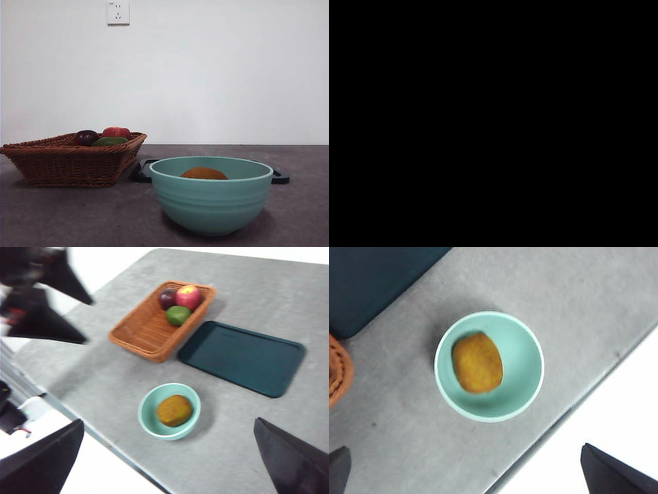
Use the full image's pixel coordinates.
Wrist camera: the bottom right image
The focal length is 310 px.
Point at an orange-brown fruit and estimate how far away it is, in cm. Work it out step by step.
Location: (477, 361)
Endpoints: (469, 335), (485, 392)
Apparent size = sqrt((485 - 469)**2 + (392 - 335)**2) = 59 px
True size ~ 6.9 cm
Depth = focal length * true size / apparent size = 310 * 6.9 / 59 = 36.3 cm
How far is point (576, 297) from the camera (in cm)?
40.8
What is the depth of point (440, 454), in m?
0.38
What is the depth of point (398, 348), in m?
0.39
